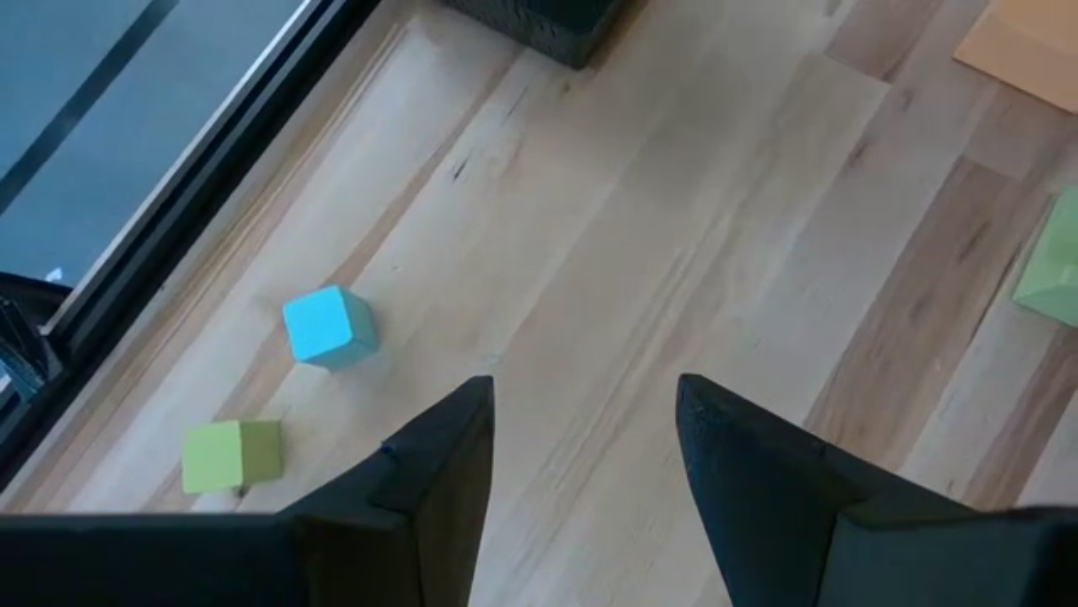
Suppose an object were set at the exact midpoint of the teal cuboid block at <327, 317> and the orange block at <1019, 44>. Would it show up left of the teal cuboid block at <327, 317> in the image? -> no
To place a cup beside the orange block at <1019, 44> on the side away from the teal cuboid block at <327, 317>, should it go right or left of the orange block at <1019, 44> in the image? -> right
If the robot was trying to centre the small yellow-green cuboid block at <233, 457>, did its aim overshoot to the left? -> no
